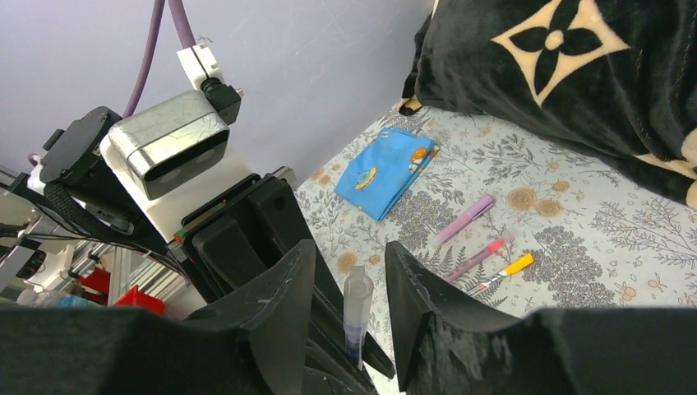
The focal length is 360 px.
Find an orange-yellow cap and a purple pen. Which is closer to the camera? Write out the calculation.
Orange-yellow cap: pixel (521, 263), depth ≈ 47.1 cm
Purple pen: pixel (480, 207), depth ≈ 53.8 cm
Compare the depths: 47.1 < 53.8
Answer: orange-yellow cap
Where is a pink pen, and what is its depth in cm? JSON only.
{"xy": [506, 238], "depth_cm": 50.8}
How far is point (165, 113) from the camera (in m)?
0.15
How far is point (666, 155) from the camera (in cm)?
38.5
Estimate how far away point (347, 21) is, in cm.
70.2
